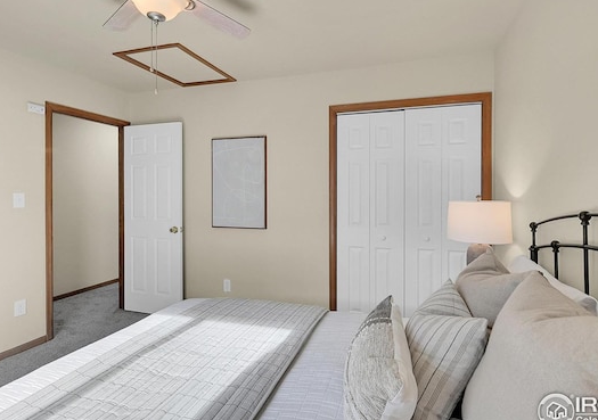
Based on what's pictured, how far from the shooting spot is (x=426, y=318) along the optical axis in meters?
1.13

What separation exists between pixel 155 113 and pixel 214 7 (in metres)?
2.05

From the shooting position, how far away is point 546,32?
166 centimetres

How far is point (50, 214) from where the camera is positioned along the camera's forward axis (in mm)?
3203

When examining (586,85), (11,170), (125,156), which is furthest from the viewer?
(125,156)

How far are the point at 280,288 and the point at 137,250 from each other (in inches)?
68.8

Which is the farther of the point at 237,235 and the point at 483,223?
the point at 237,235

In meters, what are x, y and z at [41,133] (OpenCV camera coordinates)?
(-2.24, -0.67, 3.10)

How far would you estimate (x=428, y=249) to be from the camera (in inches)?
118

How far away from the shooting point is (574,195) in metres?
1.38

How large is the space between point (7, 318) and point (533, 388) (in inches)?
143

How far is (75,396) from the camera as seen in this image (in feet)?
3.93

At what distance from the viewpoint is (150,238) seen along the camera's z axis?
391cm

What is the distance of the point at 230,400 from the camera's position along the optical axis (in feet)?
3.79

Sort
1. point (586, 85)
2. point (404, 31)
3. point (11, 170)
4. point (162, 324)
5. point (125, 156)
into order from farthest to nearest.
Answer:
point (125, 156) > point (11, 170) > point (404, 31) > point (162, 324) > point (586, 85)

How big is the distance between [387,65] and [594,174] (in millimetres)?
2189

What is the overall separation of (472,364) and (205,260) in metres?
3.21

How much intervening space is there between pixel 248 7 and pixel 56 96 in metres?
2.19

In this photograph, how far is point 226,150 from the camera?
3625mm

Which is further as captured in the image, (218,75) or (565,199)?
(218,75)

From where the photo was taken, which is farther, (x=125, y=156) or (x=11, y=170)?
(x=125, y=156)

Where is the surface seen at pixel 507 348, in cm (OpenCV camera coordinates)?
(49, 33, 80)

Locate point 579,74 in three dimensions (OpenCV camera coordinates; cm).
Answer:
(111, -53, 131)
